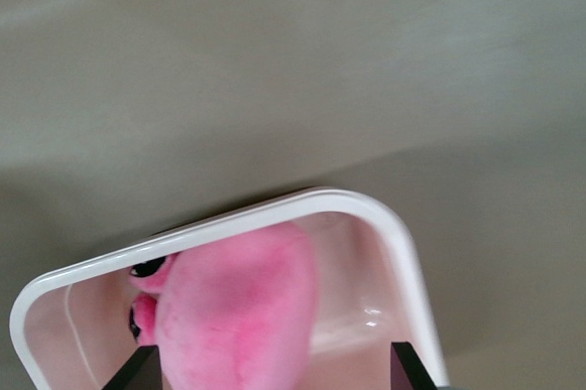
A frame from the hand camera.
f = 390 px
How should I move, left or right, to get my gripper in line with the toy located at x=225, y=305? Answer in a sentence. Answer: The lateral correction needed for the toy located at x=225, y=305 is to the left.
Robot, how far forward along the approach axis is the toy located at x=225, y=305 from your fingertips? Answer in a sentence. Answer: Along the tool axis, the toy located at x=225, y=305 sits beyond the tool tip by 12.6 cm.
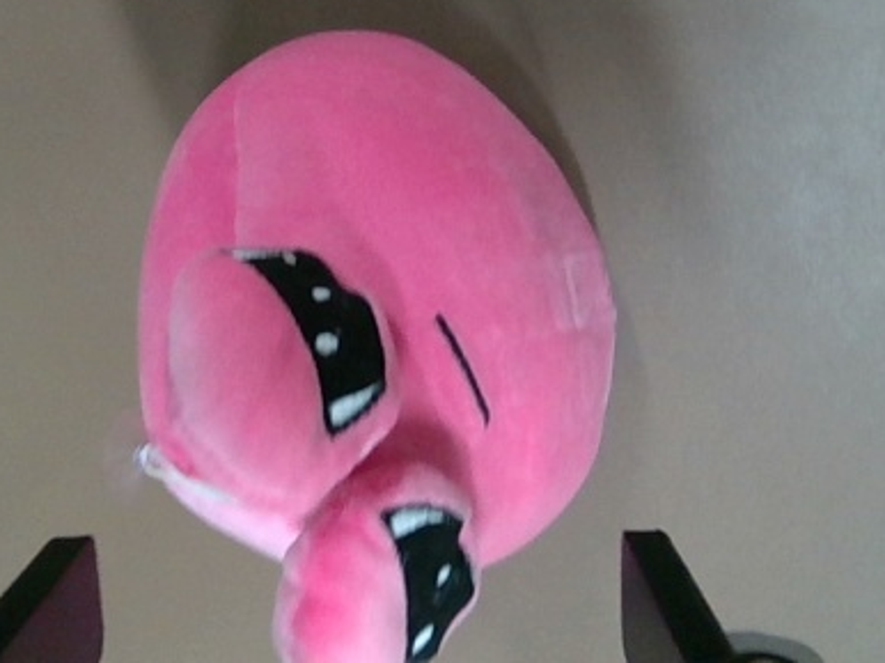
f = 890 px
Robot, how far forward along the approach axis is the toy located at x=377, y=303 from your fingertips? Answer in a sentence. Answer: Along the tool axis, the toy located at x=377, y=303 sits beyond the tool tip by 6.2 cm.
